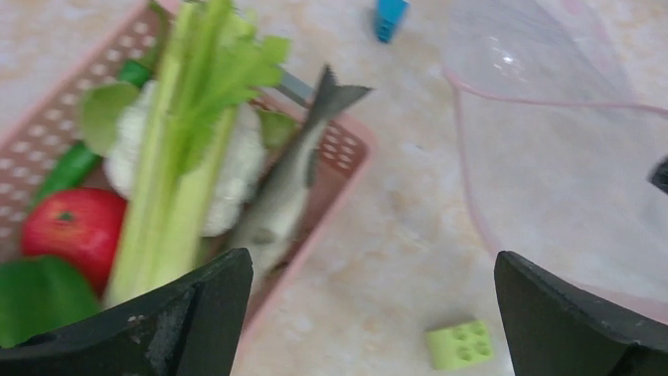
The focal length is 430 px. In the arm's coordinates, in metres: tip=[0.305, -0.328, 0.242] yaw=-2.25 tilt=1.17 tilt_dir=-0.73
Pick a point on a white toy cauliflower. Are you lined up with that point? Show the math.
White toy cauliflower: at (240, 171)
Where the gripper would land if it went straight down: (341, 308)
Offset right in the image ≈ -0.080 m
Offset up in the image ≈ 0.092 m
Image right, in the arm's axes = (cos(yaw), sin(yaw)) = (cos(-2.25), sin(-2.25)) = (-0.628, -0.778)
Image up, in the arm's axes = (-sin(yaw), cos(yaw)) = (0.778, -0.628)
Move = offset right × image right + offset up × image up = -0.080 × (-0.628, -0.778) + 0.092 × (0.778, -0.628) = (0.122, 0.004) m
Goal = tip + move = (0.305, -0.328) + (0.122, 0.004) = (0.427, -0.324) m
Distance to move = √(0.122² + 0.004²) = 0.122 m
Lined up (within 0.02 m)? 0.122 ≥ 0.02, so no
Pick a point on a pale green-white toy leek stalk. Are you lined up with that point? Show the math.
Pale green-white toy leek stalk: at (175, 187)
Where the gripper would land if it went straight down: (341, 308)
Offset right in the image ≈ -0.109 m
Offset up in the image ≈ 0.064 m
Image right, in the arm's axes = (cos(yaw), sin(yaw)) = (cos(-2.25), sin(-2.25)) = (-0.628, -0.778)
Image up, in the arm's axes = (-sin(yaw), cos(yaw)) = (0.778, -0.628)
Move = offset right × image right + offset up × image up = -0.109 × (-0.628, -0.778) + 0.064 × (0.778, -0.628) = (0.118, 0.045) m
Goal = tip + move = (0.305, -0.328) + (0.118, 0.045) = (0.423, -0.283) m
Distance to move = √(0.118² + 0.045²) = 0.126 m
Lined up (within 0.02 m)? 0.126 ≥ 0.02, so no
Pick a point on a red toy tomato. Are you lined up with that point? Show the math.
Red toy tomato: at (76, 228)
Where the gripper would land if it went straight down: (341, 308)
Offset right in the image ≈ -0.178 m
Offset up in the image ≈ 0.042 m
Image right, in the arm's axes = (cos(yaw), sin(yaw)) = (cos(-2.25), sin(-2.25)) = (-0.628, -0.778)
Image up, in the arm's axes = (-sin(yaw), cos(yaw)) = (0.778, -0.628)
Move = offset right × image right + offset up × image up = -0.178 × (-0.628, -0.778) + 0.042 × (0.778, -0.628) = (0.144, 0.112) m
Goal = tip + move = (0.305, -0.328) + (0.144, 0.112) = (0.449, -0.216) m
Distance to move = √(0.144² + 0.112²) = 0.182 m
Lined up (within 0.02 m)? 0.182 ≥ 0.02, so no
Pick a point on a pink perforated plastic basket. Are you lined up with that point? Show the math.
Pink perforated plastic basket: at (11, 157)
Where the gripper would land if it went straight down: (341, 308)
Offset right in the image ≈ -0.229 m
Offset up in the image ≈ 0.090 m
Image right, in the arm's axes = (cos(yaw), sin(yaw)) = (cos(-2.25), sin(-2.25)) = (-0.628, -0.778)
Image up, in the arm's axes = (-sin(yaw), cos(yaw)) = (0.778, -0.628)
Move = offset right × image right + offset up × image up = -0.229 × (-0.628, -0.778) + 0.090 × (0.778, -0.628) = (0.214, 0.122) m
Goal = tip + move = (0.305, -0.328) + (0.214, 0.122) = (0.519, -0.206) m
Distance to move = √(0.214² + 0.122²) = 0.246 m
Lined up (within 0.02 m)? 0.246 ≥ 0.02, so no
